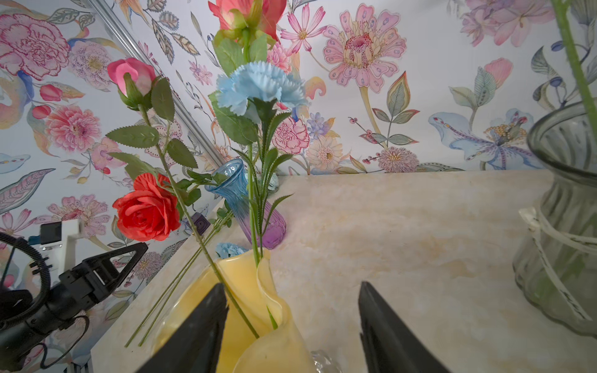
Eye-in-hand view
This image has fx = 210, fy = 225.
If the camera may only move in a straight line, which of the pink rose seen at (141, 71) or the blue bloom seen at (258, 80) is the shorter trip to bump? the blue bloom
Switching sharp focus from the pink rose seen at (141, 71) to the blue bloom, should the focus distance move nearer or farther? nearer
Would a small rightward shift of the gripper, as seen by the wrist camera, take it away from or toward the pink rose seen at (141, 71)? away from
If I poke the left side of the pink rose seen at (141, 71), as seen in the image, does it move closer to the blue bloom? yes
